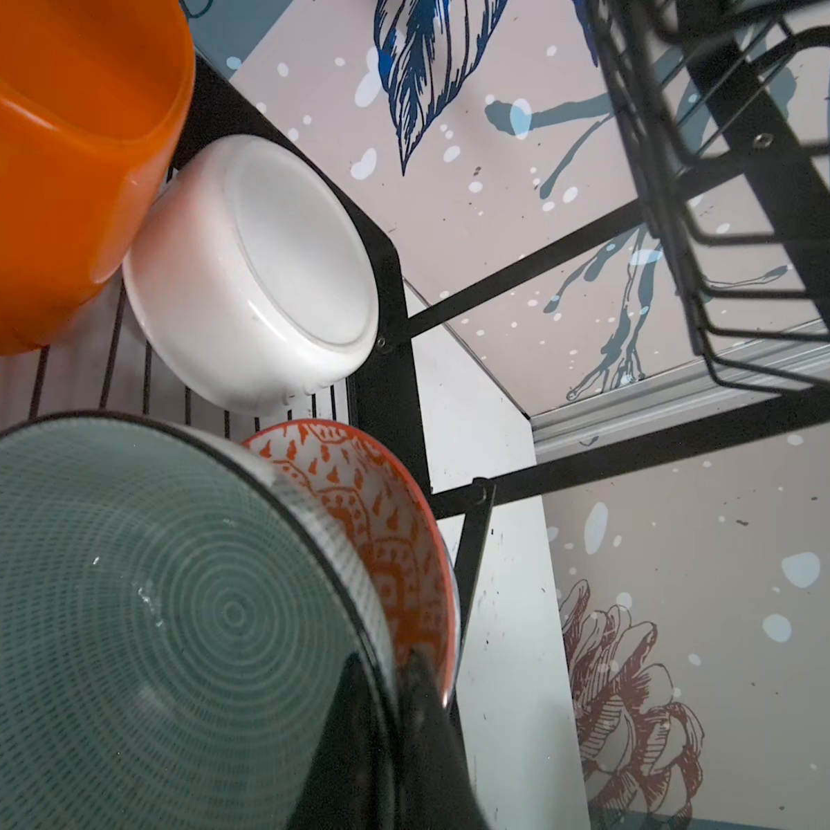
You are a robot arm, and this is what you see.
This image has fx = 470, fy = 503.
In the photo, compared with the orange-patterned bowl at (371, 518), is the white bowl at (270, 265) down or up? up
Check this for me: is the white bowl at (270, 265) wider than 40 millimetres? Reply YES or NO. YES
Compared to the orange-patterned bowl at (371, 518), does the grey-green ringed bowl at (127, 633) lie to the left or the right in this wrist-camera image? left
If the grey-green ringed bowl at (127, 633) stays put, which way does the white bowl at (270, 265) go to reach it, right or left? left
